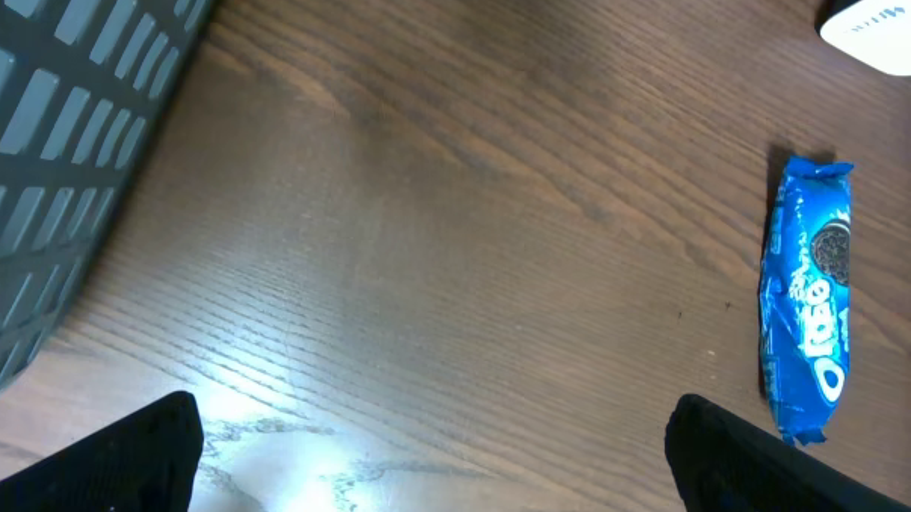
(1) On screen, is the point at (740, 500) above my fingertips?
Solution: no
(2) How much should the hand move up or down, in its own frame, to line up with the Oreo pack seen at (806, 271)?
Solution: down: 0.089 metres
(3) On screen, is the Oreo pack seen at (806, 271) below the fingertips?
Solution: no
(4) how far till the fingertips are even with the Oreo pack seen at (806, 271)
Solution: ~0.222 metres
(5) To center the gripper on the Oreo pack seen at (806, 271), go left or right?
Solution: right
